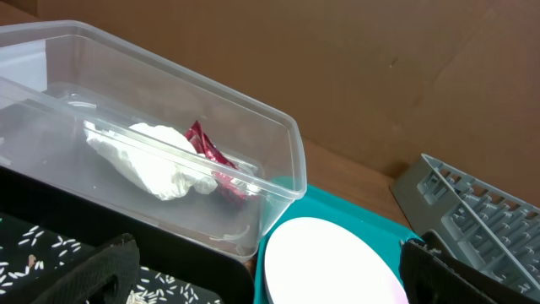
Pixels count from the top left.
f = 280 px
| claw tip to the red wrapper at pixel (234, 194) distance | 16 centimeters |
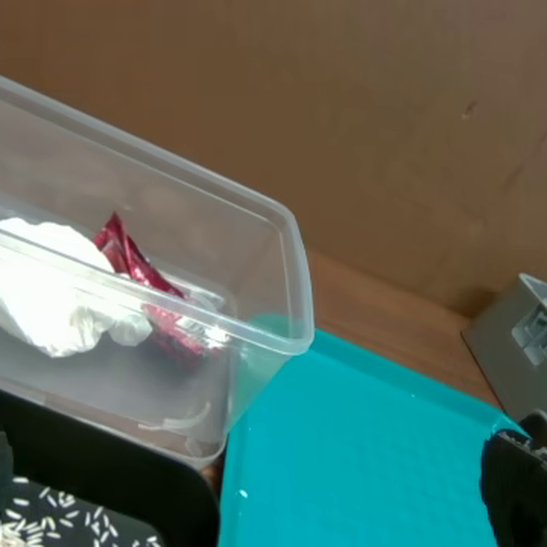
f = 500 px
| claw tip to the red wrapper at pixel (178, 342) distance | 16 centimeters |
